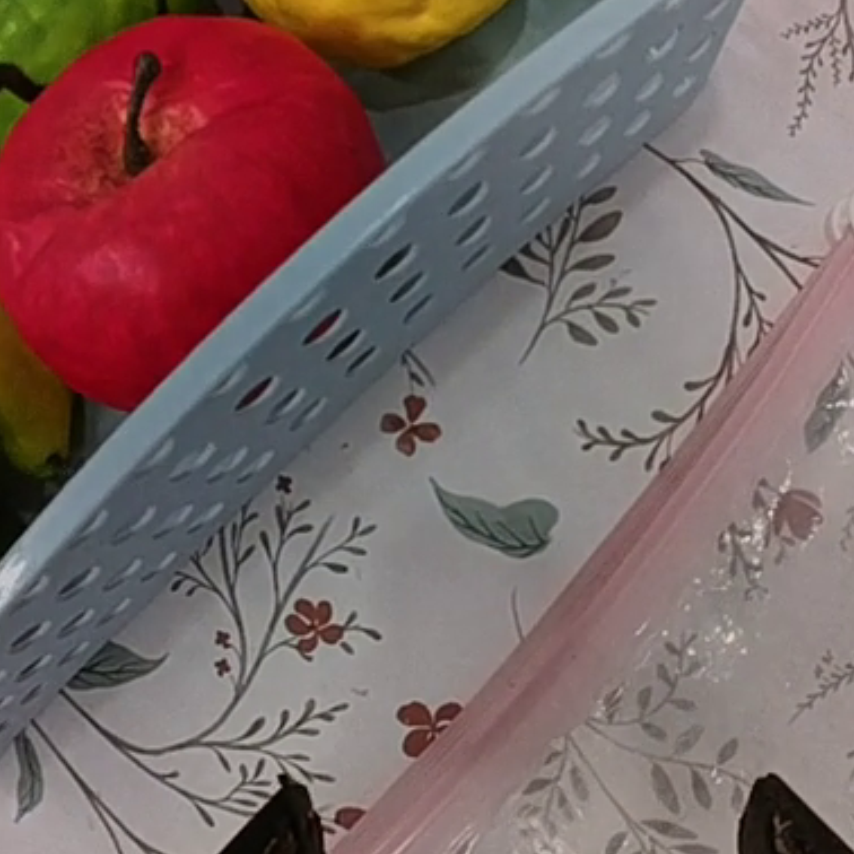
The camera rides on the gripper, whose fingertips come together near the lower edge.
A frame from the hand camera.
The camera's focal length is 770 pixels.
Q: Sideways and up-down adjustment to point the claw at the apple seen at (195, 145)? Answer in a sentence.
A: That's 2.0 inches left and 3.2 inches up.
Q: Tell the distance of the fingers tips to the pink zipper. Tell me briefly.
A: Something like 2.9 inches.
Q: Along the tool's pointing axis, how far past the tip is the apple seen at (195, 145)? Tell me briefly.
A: Roughly 2.2 inches ahead of the tips.
